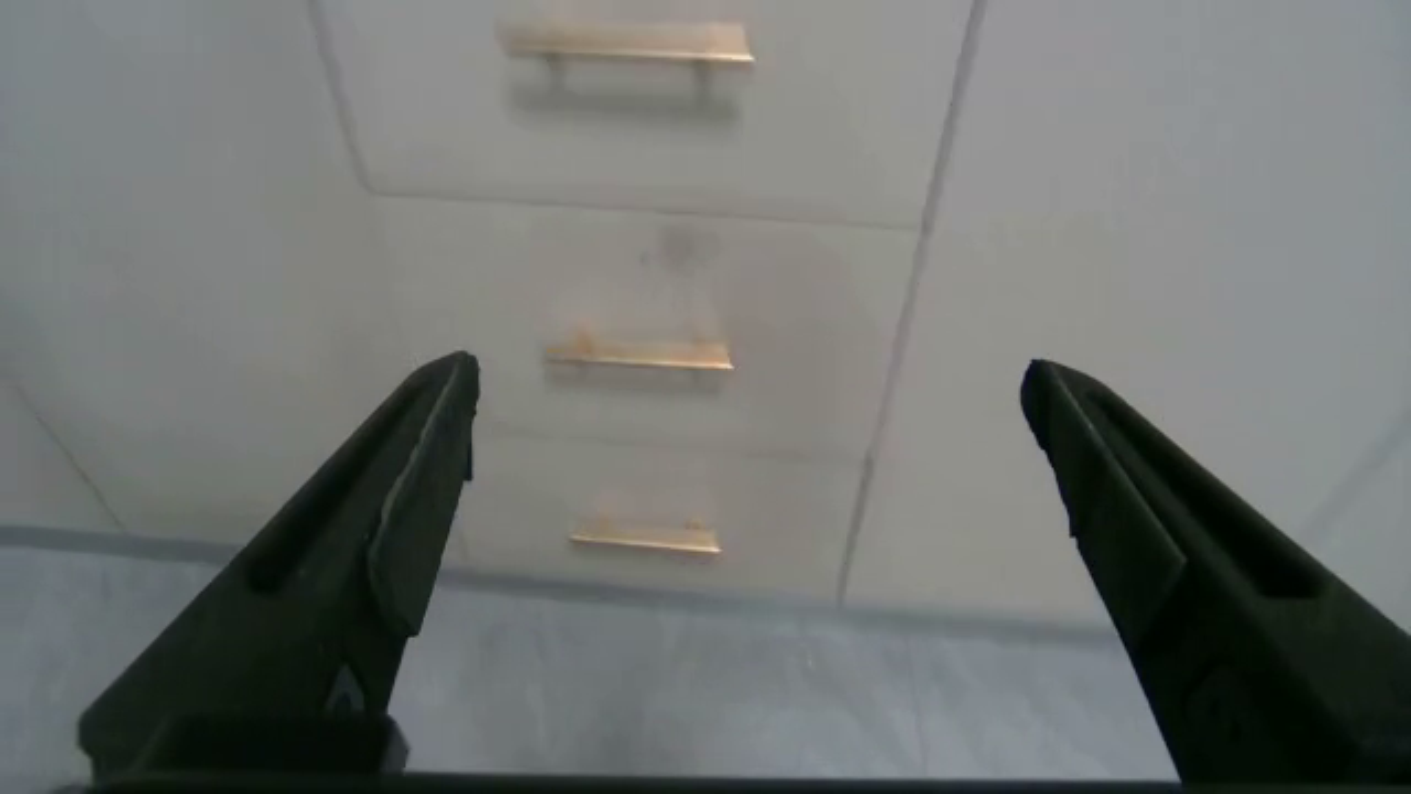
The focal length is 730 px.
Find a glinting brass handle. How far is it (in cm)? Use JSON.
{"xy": [702, 356], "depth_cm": 58.7}
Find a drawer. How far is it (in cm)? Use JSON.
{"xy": [796, 140], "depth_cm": 47.2}
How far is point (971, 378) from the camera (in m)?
0.590
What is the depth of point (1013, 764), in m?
0.713
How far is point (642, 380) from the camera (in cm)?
61.5
